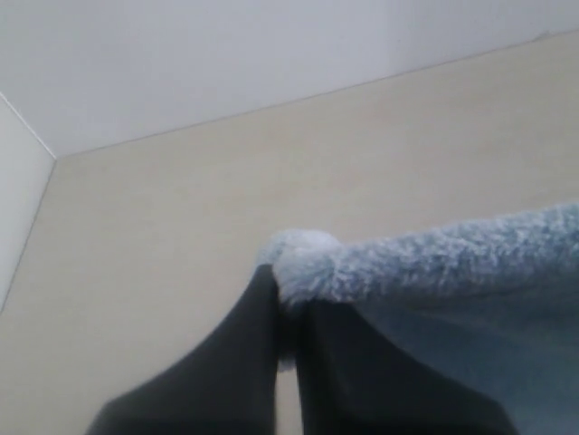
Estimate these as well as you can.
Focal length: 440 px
The image puts the spot at 254,58 at a depth of 66.7 cm.
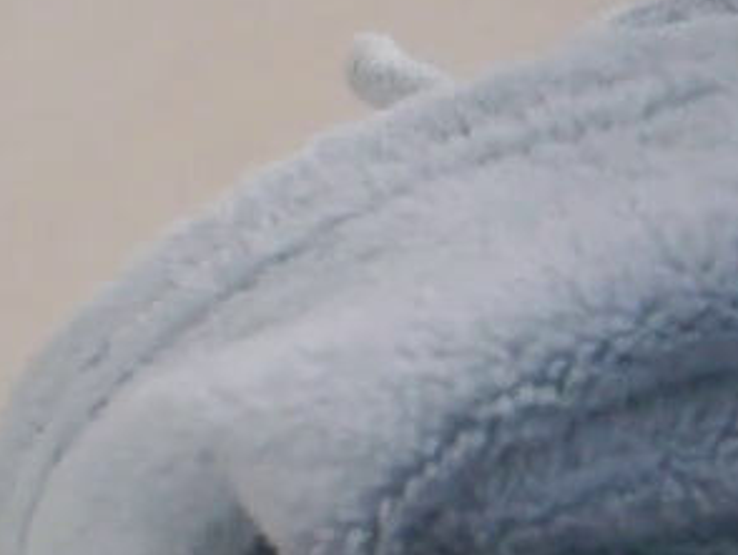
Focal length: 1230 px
The image puts the spot at 99,234 at a depth of 40.1 cm.
